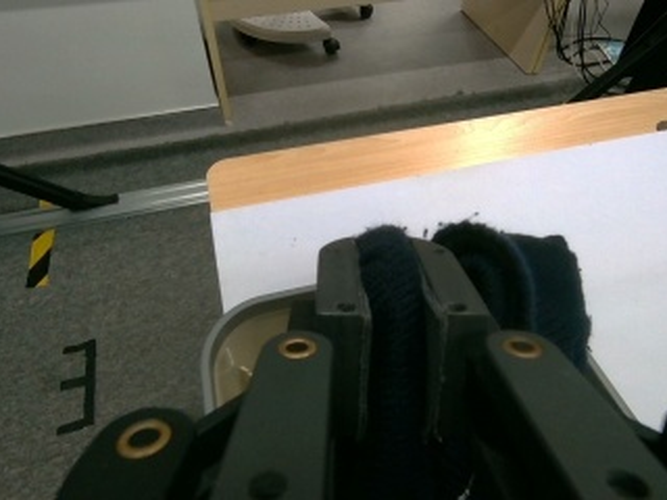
**Question:** What's the distance from my viewpoint to the surface at [420, 38]? No need to be exact. Don't use digits.
**Answer:** one hundred eighty-six centimetres

**Question:** The surface at [555, 311] — depth? No need to be exact. Don't use digits.
**Answer:** eleven centimetres

**Question:** Quick one: the surface at [422, 405] or the surface at [192, 28], which is farther out from the camera?
**Answer:** the surface at [192, 28]

**Question:** Could you tell me how far apart the surface at [190, 107] and the surface at [420, 38] really are? No need to be exact. Don't use digits.
**Answer:** one hundred one centimetres

